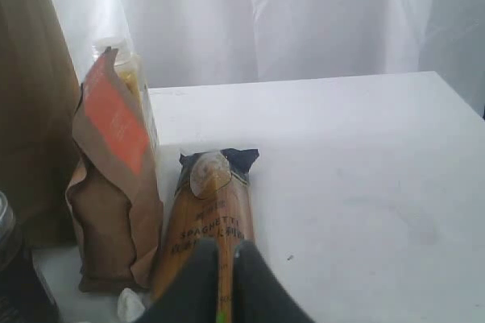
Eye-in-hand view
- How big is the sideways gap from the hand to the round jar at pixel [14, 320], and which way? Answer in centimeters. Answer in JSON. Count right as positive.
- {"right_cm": -13.3}
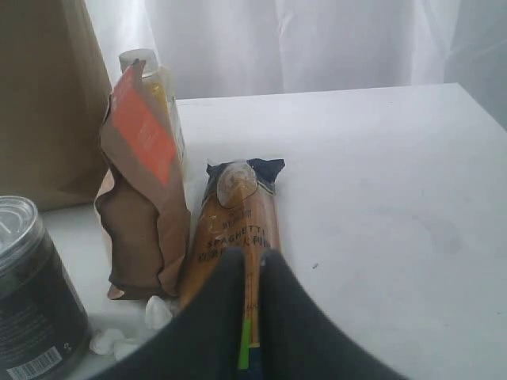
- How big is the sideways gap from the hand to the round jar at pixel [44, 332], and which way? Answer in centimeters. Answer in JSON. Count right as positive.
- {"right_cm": -13.4}
